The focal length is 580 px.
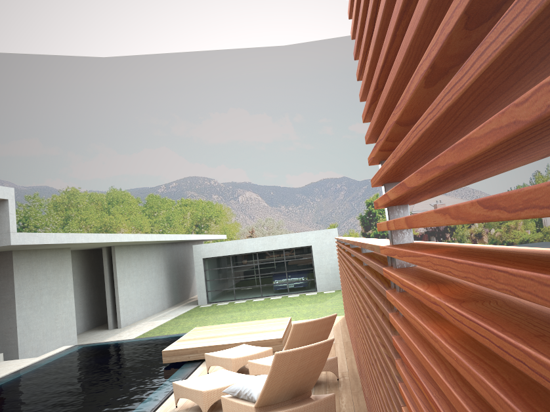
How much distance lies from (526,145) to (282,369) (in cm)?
497

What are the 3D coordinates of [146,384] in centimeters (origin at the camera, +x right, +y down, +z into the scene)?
(-185, 256, 856)

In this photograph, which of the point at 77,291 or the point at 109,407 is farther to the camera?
the point at 77,291

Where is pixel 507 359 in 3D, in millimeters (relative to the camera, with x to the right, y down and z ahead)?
(284, 187, 719)

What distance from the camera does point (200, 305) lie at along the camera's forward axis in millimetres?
27170

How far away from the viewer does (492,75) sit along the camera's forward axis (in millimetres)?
673

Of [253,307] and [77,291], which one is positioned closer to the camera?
[77,291]

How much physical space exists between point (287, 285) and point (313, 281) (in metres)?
1.20

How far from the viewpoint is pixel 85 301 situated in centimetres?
2207

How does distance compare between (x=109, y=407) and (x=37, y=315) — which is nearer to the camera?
(x=109, y=407)

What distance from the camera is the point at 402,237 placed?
212cm

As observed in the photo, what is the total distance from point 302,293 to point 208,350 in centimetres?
1736

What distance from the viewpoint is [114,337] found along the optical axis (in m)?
18.9

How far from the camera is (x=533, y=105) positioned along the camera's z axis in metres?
0.52

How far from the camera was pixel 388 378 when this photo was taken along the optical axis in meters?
2.65

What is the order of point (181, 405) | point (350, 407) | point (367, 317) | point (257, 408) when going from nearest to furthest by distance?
point (367, 317), point (257, 408), point (350, 407), point (181, 405)

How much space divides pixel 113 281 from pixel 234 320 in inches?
209

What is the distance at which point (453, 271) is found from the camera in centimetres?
96

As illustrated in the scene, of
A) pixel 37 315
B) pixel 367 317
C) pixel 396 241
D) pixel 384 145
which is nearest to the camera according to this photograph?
pixel 384 145

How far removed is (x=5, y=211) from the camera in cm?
1175

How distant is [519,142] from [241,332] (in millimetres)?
10417

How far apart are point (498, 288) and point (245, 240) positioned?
26519 mm

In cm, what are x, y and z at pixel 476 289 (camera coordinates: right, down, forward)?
(42, 17, 121)
